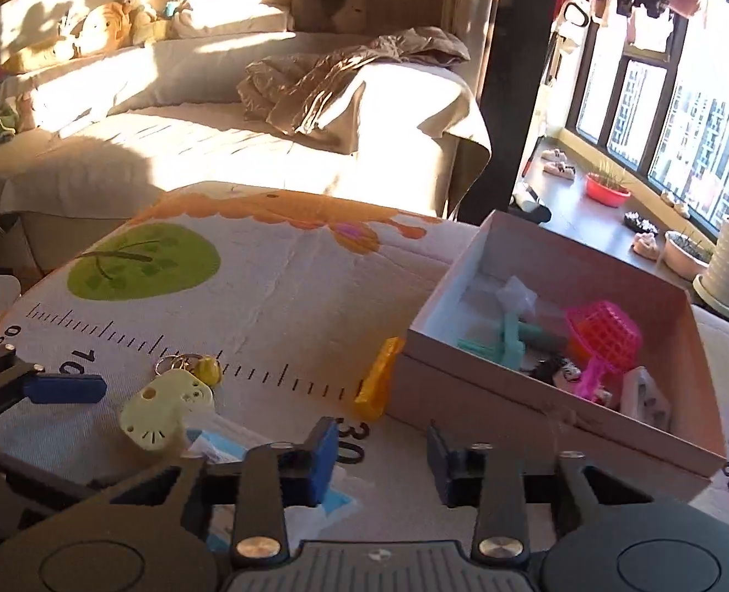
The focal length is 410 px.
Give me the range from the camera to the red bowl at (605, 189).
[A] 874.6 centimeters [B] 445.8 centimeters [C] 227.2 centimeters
[C] 227.2 centimeters
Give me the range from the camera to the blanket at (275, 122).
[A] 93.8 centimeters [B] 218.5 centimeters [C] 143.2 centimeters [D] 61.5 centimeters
[A] 93.8 centimeters
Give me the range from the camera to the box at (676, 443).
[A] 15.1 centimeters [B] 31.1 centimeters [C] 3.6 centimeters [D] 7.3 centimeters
[A] 15.1 centimeters
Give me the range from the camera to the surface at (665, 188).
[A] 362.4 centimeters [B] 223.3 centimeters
[B] 223.3 centimeters
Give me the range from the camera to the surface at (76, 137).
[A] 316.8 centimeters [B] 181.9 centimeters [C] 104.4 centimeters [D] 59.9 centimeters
[C] 104.4 centimeters
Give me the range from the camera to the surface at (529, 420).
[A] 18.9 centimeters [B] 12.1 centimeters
[A] 18.9 centimeters
